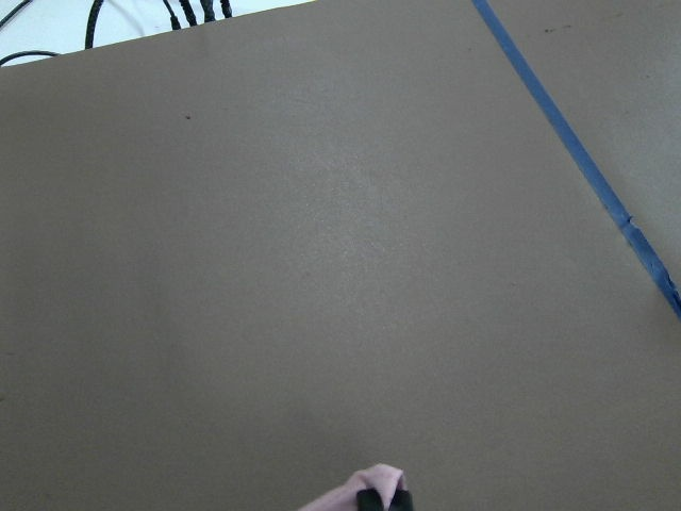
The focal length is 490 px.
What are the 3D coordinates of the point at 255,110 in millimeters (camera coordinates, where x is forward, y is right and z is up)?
(304, -53, 89)

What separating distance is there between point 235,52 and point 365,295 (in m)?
0.19

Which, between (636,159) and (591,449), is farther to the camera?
(636,159)

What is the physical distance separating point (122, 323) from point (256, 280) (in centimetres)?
6.8

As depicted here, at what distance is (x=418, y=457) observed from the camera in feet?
0.71

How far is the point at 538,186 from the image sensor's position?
28.1 cm

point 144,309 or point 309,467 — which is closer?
point 309,467

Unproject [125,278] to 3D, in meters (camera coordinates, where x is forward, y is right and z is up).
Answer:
(0.252, -0.111, -0.013)

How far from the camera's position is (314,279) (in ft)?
0.83

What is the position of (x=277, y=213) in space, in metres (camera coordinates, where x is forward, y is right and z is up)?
(0.271, -0.036, 0.022)

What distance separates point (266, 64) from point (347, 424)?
0.23m

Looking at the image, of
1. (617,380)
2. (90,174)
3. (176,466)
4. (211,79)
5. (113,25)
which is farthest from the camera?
(113,25)

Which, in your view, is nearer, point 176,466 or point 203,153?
point 176,466

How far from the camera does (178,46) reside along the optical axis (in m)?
0.33

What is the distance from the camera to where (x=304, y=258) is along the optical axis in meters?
0.26

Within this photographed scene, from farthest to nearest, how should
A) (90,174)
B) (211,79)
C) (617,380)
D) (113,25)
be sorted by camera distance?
(113,25), (211,79), (90,174), (617,380)

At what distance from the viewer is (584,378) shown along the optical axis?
23.3 centimetres

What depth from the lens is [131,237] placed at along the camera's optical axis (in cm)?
26.2

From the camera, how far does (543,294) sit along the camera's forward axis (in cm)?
25.1

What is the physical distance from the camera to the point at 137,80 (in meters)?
0.31

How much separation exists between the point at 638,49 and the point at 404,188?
202 mm

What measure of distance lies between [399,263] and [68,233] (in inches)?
6.97

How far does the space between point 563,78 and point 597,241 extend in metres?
0.12
